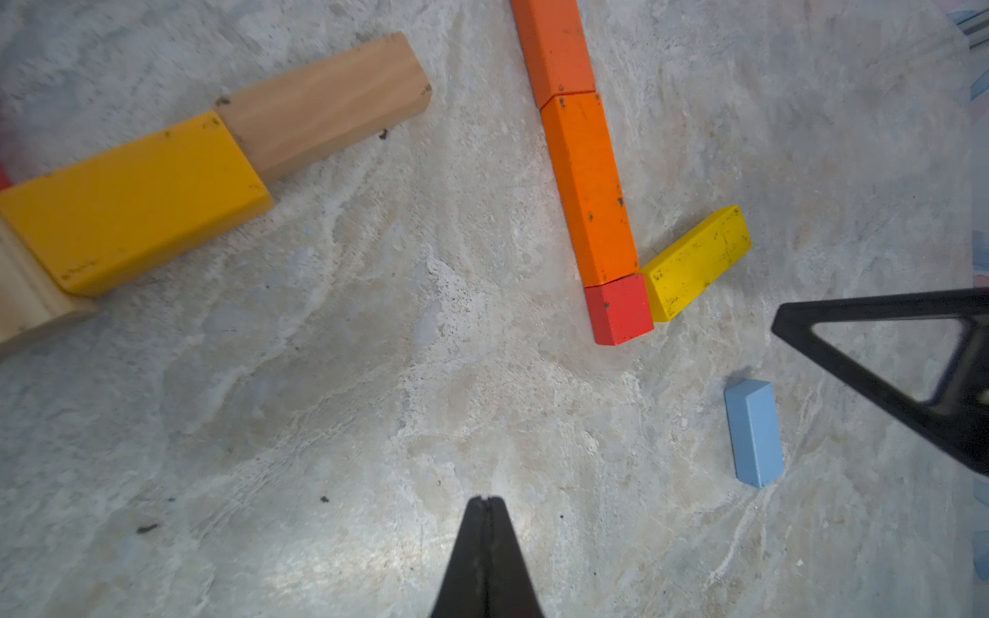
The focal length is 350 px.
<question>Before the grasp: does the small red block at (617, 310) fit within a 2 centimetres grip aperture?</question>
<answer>no</answer>
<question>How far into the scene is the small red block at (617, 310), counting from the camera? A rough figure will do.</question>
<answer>In camera coordinates, the small red block at (617, 310) has a depth of 18 centimetres.</answer>
